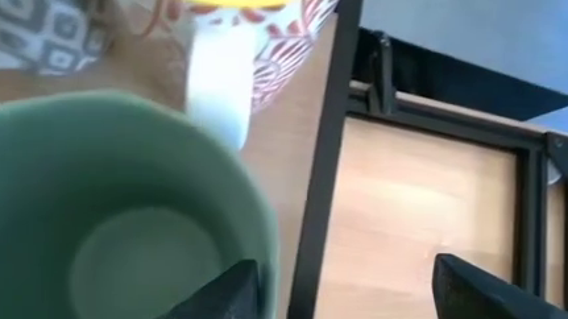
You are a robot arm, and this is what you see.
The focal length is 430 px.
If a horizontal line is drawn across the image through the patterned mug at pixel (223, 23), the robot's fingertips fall below it.
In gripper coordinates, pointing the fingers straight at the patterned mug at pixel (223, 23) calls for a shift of 1.3 in to the left and 2.4 in up.
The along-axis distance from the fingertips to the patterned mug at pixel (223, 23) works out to 1.1 in.
